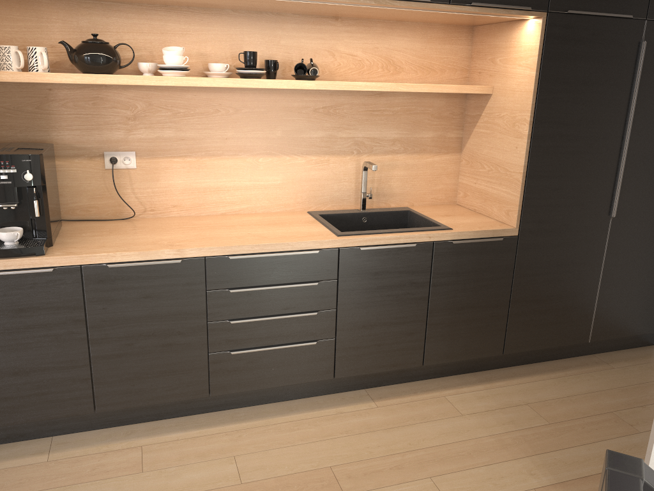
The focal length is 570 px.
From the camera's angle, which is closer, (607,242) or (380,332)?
(380,332)

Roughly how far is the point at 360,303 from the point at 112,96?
5.11ft

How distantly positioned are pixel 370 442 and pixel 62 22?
2.36 m

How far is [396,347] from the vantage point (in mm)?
2925

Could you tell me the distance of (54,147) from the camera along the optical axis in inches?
106

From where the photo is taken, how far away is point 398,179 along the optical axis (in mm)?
3320

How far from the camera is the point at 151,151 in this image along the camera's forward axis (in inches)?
112

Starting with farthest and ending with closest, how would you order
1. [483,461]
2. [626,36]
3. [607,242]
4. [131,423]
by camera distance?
1. [607,242]
2. [626,36]
3. [131,423]
4. [483,461]

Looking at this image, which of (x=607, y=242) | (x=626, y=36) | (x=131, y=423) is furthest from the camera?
(x=607, y=242)

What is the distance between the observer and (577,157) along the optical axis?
2953 millimetres

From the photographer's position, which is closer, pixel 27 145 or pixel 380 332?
pixel 27 145

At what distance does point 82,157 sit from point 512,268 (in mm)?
2263

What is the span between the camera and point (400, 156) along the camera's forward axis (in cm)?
328

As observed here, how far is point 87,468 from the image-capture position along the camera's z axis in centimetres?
233

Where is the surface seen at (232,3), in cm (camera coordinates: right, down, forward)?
(-42, -108, 253)

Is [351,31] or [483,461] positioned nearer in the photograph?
[483,461]

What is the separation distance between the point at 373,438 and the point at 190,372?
2.92ft

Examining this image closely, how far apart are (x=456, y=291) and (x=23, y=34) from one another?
2.39m

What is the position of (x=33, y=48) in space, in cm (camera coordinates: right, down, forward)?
(-125, -84, 241)

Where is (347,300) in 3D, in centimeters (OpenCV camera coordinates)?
(10, 27, 276)

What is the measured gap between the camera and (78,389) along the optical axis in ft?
8.05

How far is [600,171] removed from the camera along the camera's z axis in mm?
3027

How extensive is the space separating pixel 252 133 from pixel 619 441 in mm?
2326
